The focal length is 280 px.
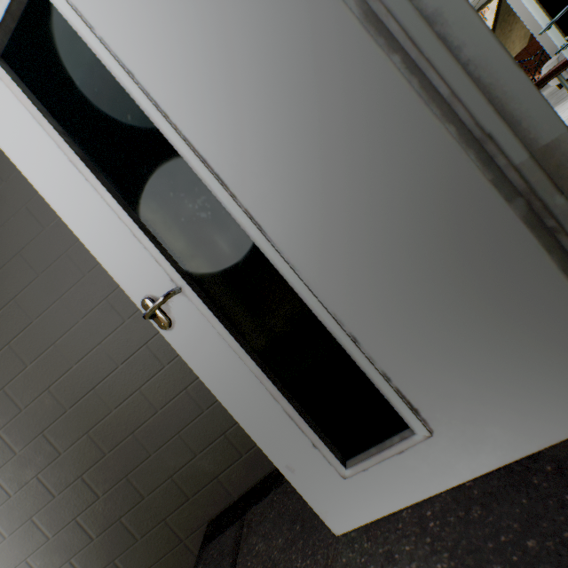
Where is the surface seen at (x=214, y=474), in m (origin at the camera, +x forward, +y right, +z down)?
(1.61, -0.40, 1.08)

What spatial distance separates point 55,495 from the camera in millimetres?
1643

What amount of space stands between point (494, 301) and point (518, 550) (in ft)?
1.82

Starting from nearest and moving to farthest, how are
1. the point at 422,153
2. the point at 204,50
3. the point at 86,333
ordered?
the point at 422,153 → the point at 204,50 → the point at 86,333

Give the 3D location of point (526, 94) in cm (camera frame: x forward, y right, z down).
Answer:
(70, 60, -47)

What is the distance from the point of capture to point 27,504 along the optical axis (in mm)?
1648

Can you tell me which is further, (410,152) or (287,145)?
(287,145)

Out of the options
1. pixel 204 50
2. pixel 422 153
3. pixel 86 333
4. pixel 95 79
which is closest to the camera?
pixel 422 153

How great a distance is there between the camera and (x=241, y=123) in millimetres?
742

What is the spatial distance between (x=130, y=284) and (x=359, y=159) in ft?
2.59

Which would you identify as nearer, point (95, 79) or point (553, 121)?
point (553, 121)

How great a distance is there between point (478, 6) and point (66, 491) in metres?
14.5

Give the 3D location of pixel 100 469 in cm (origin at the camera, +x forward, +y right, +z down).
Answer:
(163, -105, 106)

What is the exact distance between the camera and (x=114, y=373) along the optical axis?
1595 millimetres

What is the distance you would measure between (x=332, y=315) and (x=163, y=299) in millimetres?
480

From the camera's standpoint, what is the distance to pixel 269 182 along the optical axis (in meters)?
0.76

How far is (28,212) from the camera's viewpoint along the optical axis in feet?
5.10

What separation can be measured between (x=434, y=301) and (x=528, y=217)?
312mm

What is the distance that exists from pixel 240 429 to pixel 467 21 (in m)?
1.85

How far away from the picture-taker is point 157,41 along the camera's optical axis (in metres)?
0.74

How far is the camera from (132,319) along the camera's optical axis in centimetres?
158

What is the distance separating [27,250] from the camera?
1.57m

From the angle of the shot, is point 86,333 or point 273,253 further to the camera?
point 86,333
